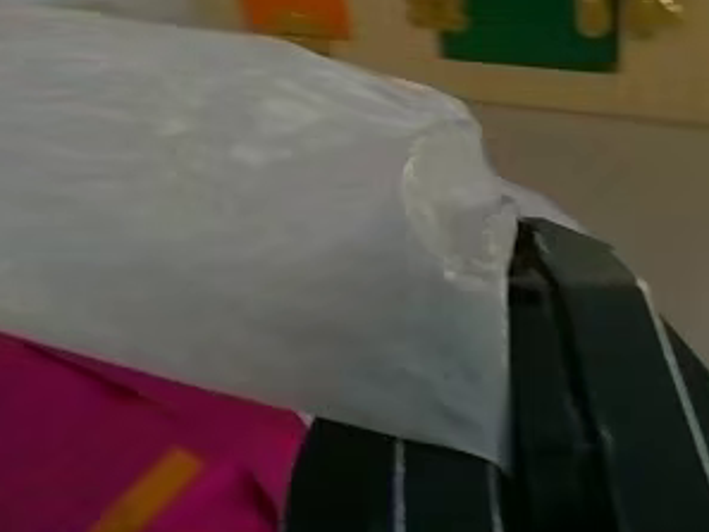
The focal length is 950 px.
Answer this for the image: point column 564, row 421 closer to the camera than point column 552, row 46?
yep
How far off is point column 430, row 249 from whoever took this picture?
0.07 metres from the camera.
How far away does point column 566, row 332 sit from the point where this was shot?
Maybe 0.07 metres.
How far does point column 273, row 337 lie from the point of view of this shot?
It's roughly 0.07 metres from the lens.
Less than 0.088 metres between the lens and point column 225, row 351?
yep
